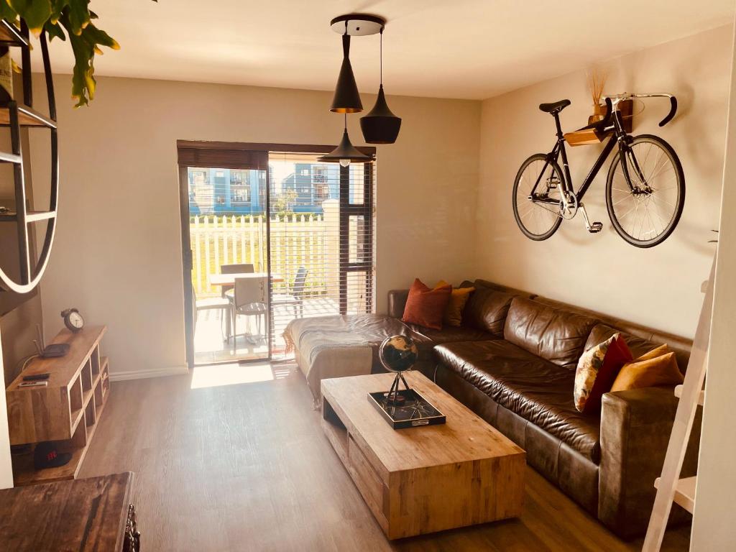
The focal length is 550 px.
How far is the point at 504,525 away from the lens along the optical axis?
8.80 ft

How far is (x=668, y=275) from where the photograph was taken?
138 inches

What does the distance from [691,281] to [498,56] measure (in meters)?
1.93

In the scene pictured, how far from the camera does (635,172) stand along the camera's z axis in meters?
3.68

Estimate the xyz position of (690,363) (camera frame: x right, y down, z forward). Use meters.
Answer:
(0.92, 0.25, 1.58)

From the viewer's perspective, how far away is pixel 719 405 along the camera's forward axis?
128cm

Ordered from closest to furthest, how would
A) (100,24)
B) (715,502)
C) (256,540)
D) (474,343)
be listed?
(715,502)
(256,540)
(100,24)
(474,343)

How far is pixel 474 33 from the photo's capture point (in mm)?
3275

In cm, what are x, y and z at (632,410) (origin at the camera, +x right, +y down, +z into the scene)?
(118, 60, 247)

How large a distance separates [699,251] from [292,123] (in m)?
3.43

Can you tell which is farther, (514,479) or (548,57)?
(548,57)

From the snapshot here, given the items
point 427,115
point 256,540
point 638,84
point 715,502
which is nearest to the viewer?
point 715,502

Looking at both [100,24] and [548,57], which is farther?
[548,57]

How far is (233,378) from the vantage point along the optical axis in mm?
4859

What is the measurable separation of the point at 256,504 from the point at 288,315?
2.64 meters

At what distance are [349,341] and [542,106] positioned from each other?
2305mm

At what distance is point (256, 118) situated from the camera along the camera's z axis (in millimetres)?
4938

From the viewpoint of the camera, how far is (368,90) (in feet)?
16.8

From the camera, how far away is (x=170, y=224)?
4793mm

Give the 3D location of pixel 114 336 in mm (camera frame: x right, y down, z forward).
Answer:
(-2193, 519, 4781)

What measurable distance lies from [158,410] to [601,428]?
3.10 meters

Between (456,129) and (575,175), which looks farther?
(456,129)

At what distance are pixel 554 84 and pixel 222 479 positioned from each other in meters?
3.81
